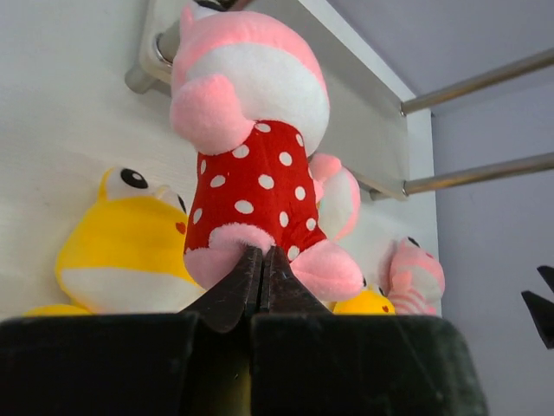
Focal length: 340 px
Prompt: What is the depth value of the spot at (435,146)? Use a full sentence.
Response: The camera sees the spot at (435,146) at a depth of 97.2 cm.

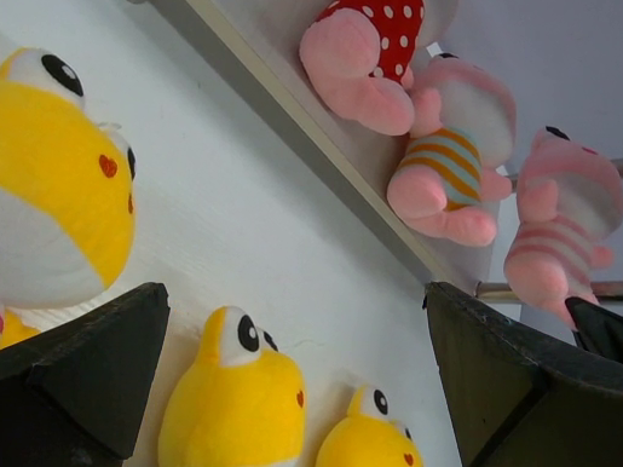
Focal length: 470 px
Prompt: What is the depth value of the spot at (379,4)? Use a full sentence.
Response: The camera sees the spot at (379,4) at a depth of 30.8 cm.

